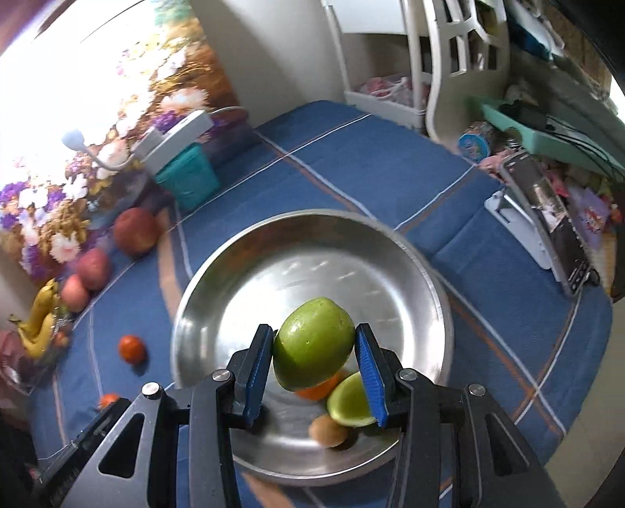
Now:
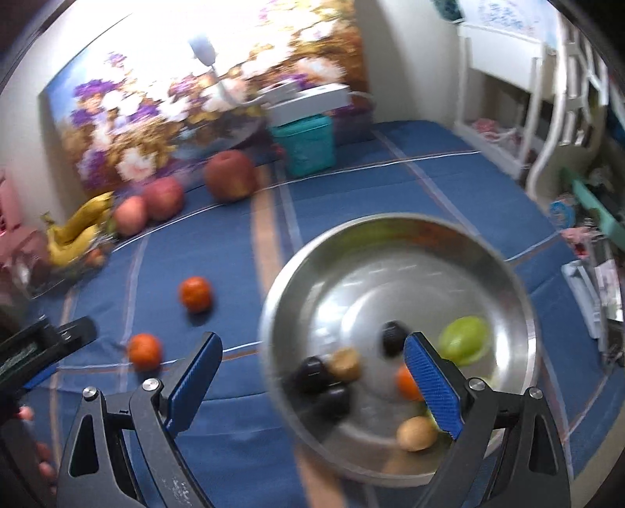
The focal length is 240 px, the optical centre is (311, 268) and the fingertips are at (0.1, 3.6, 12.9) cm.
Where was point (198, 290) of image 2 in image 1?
[130, 346]
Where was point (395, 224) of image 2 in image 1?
[267, 231]
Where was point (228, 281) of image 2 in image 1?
[152, 329]
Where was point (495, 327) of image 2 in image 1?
[395, 301]
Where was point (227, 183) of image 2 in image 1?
[132, 241]
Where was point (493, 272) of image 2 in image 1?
[379, 244]
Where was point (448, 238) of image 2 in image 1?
[325, 225]
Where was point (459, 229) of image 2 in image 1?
[338, 210]
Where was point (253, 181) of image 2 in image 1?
[155, 229]
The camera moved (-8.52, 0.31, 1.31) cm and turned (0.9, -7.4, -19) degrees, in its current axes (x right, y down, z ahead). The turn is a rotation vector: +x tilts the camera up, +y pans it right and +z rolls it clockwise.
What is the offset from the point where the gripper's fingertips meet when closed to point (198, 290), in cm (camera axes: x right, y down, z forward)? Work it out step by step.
Same point in image 1: (130, 346)
Lens distortion: too large to triangulate
Depth ≈ 21.8 cm
Right of the camera ≈ -11.2 cm
Down from the camera ≈ 2.1 cm
From the fingertips = (right, down, depth) − fingertips = (-11.2, 2.1, 21.8) − (0.1, 3.6, 12.9) = (-11.3, -1.5, 8.9) cm
If I closed now, would that point be between the fingertips? no
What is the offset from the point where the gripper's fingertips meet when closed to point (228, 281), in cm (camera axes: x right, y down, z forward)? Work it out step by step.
Same point in image 1: (152, 329)
Lens distortion: too large to triangulate
Depth ≈ 24.6 cm
Right of the camera ≈ -8.9 cm
Down from the camera ≈ 1.3 cm
From the fingertips = (right, down, depth) − fingertips = (-8.9, 1.3, 24.6) − (0.1, 3.6, 12.9) = (-9.0, -2.3, 11.7) cm
If I closed now, would that point be between the fingertips? no
